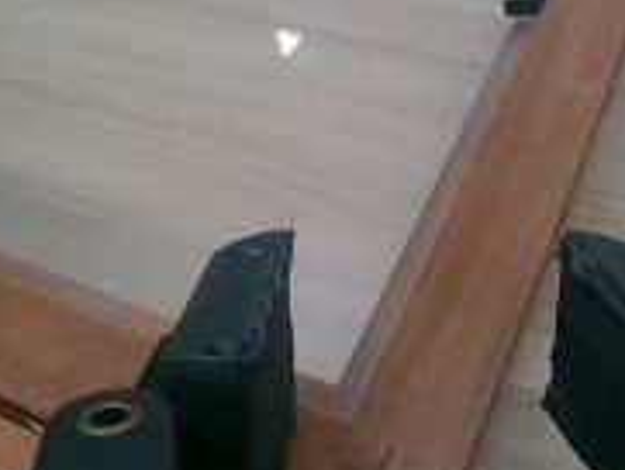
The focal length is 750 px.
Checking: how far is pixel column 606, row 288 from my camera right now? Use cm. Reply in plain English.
The photo places pixel column 606, row 288 at a depth of 8.1cm.
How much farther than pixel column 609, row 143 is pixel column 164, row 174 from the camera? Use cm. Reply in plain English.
Compared with pixel column 609, row 143, pixel column 164, row 174 is farther from the lens by 3.0cm.
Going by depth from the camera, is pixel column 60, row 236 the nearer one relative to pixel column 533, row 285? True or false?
false
